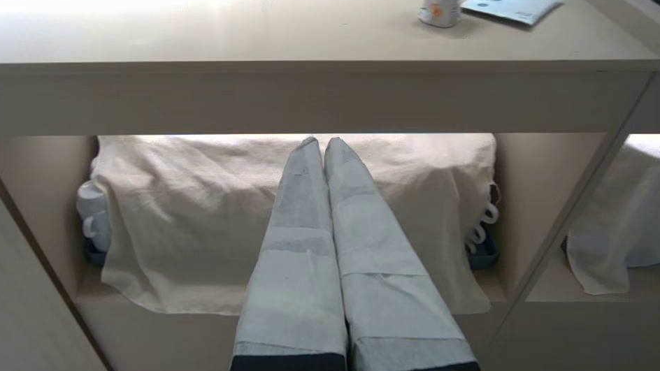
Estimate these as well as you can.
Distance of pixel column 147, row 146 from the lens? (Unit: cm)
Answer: 80.7
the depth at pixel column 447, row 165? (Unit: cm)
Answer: 80.3
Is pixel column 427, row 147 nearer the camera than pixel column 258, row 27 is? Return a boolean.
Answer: false
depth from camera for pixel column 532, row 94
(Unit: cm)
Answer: 54.8
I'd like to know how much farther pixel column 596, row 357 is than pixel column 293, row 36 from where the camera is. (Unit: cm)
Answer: 52.3
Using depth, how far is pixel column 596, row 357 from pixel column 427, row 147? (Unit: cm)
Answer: 64.6
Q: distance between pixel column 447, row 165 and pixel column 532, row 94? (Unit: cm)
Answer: 26.7
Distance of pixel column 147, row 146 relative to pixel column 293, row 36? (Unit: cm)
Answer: 41.4
